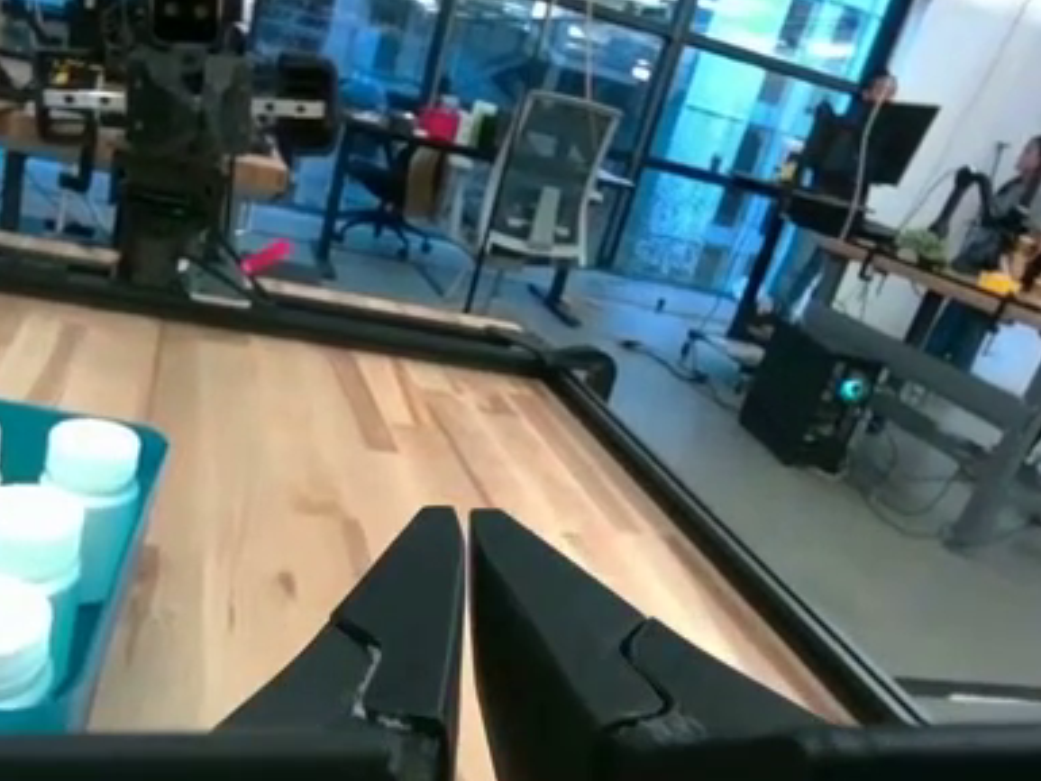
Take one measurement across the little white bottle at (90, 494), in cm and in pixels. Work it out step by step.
Physical size ~ 7.5 cm
Edges: (90, 420), (90, 601)
Size in the image = 601 - 420 = 181 px
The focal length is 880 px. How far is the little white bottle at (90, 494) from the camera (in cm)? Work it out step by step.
Depth = focal length * physical size / size in the image = 880 * 7.5 / 181 = 36.5 cm
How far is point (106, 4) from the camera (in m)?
0.574
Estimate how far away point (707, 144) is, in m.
5.119
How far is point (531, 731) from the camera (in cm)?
7.6
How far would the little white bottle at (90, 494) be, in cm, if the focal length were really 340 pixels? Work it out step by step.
Depth = focal length * physical size / size in the image = 340 * 7.5 / 181 = 14.1 cm
